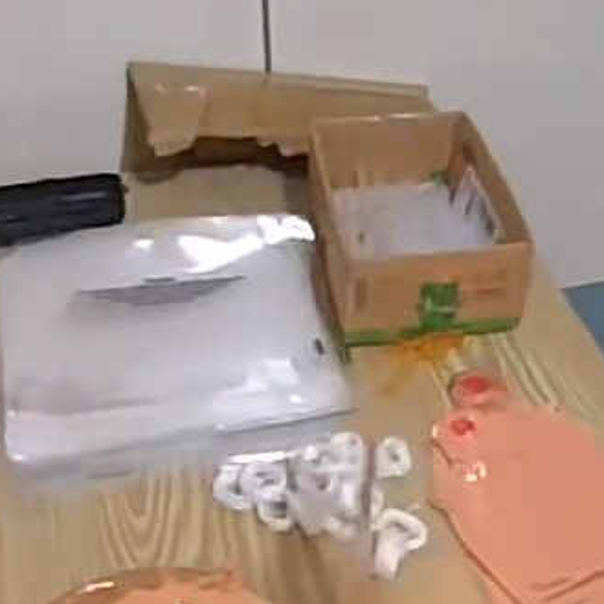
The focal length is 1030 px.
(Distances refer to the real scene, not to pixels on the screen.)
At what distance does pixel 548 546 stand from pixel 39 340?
0.351 m

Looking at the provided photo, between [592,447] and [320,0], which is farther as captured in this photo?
[320,0]

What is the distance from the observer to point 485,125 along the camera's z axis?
3.216 ft

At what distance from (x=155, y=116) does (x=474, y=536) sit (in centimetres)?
40.8

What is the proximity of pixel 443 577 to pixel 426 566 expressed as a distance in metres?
0.011

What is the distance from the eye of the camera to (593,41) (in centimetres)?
94.4

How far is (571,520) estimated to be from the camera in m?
0.575

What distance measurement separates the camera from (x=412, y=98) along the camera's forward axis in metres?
0.907

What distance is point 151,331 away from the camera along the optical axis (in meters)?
0.697

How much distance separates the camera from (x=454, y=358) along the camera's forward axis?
690mm

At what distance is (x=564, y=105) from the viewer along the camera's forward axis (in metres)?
0.981

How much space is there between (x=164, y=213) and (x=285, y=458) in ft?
0.929

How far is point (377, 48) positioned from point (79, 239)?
30.9cm

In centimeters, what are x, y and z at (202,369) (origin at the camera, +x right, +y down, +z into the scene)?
(-6.3, 4.5, 66.9)

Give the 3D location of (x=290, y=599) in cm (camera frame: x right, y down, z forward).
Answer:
(-0.6, 15.8, 53.6)

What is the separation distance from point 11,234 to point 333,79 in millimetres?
299

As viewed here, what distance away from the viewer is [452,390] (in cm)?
66.9

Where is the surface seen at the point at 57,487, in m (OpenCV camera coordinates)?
(-0.143, 0.110, 0.609)

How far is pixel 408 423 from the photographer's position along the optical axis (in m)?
0.640
